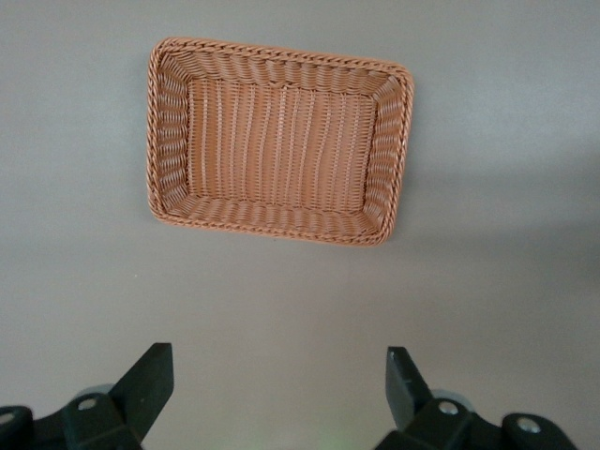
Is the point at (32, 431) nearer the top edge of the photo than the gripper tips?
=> Nope.
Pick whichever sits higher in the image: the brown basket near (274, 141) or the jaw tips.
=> The brown basket near (274, 141).
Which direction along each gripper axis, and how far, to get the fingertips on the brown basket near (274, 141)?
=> Left by 0.033 meters, up by 0.159 meters and forward by 0.389 meters.
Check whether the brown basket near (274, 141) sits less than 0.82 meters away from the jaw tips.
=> Yep.
